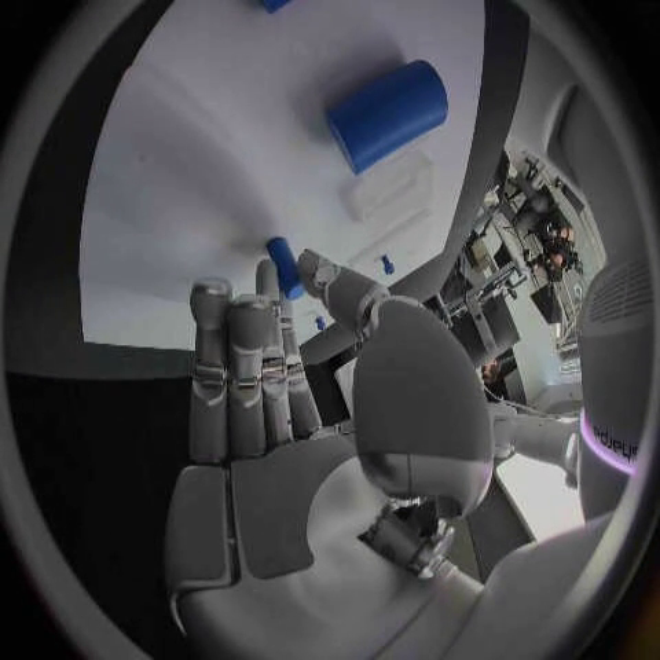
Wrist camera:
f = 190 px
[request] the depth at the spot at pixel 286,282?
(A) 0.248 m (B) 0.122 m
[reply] (B) 0.122 m
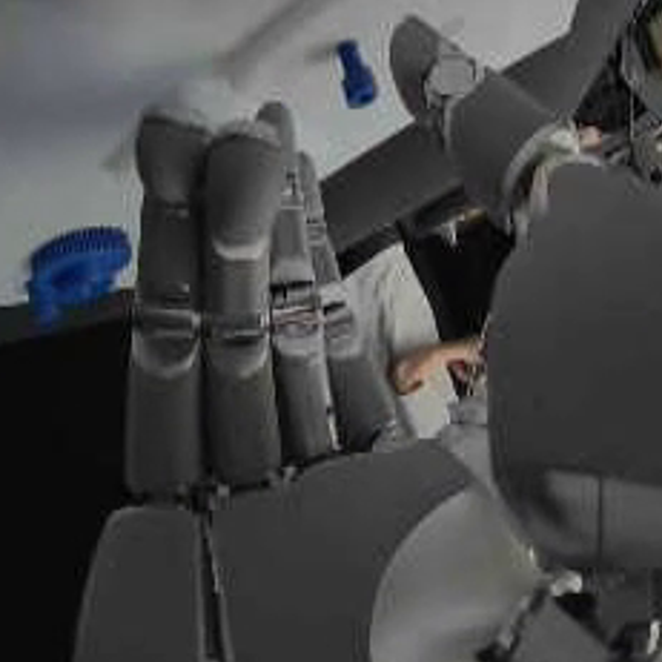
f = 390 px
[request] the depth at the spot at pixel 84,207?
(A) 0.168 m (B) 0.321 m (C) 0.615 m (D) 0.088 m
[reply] (A) 0.168 m
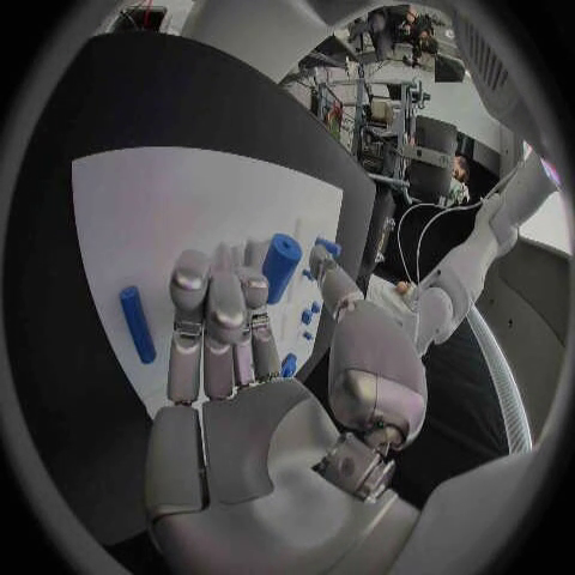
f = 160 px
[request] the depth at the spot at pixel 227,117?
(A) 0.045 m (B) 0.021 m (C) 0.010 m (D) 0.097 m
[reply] (D) 0.097 m
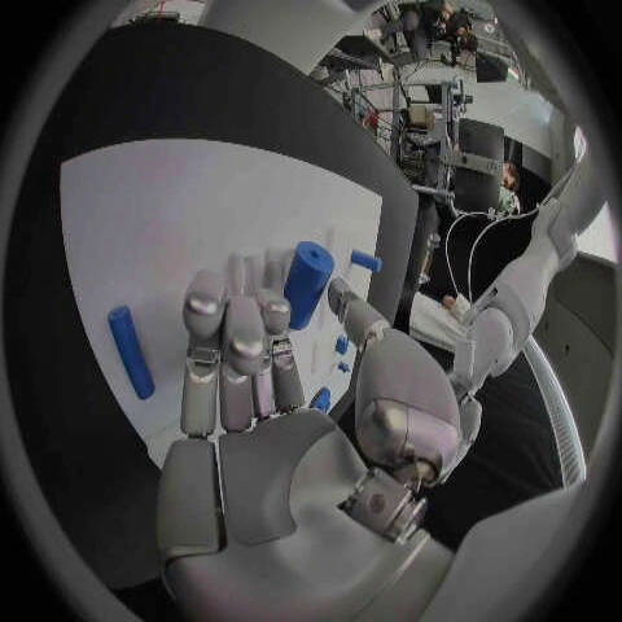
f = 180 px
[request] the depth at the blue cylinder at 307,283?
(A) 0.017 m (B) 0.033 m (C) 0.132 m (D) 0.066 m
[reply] (C) 0.132 m
